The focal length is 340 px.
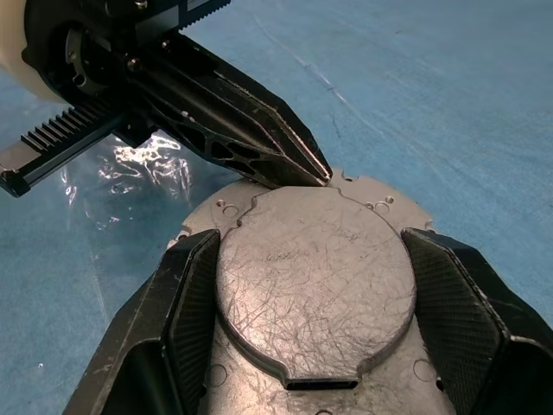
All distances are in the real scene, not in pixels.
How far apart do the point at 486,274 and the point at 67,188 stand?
17.1 centimetres

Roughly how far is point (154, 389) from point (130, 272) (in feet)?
0.273

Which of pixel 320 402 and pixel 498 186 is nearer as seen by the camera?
pixel 320 402

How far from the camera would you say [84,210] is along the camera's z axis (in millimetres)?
155

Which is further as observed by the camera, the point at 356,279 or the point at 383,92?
the point at 383,92

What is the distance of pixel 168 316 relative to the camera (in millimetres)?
63

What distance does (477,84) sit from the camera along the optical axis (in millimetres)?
203

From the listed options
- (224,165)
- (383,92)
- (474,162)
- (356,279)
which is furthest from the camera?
(383,92)

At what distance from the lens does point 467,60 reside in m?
0.218

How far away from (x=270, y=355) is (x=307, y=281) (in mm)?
20

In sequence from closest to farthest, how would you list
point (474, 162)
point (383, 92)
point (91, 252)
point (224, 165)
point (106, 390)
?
point (106, 390)
point (224, 165)
point (91, 252)
point (474, 162)
point (383, 92)

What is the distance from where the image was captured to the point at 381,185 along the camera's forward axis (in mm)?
115

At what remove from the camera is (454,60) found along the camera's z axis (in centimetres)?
21.9

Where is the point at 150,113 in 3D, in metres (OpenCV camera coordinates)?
(-0.040, -0.032, 0.113)

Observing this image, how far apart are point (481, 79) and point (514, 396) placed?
20.0 centimetres

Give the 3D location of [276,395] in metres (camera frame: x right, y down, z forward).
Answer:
(0.001, 0.040, 0.073)

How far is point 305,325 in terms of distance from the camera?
0.257ft

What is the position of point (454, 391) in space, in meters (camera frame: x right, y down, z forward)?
(0.038, 0.038, 0.071)

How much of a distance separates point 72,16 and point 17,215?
100 mm

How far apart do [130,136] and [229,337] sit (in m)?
0.083

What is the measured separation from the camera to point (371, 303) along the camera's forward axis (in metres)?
0.082

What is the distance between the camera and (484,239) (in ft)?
0.454

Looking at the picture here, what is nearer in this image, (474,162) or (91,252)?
(91,252)
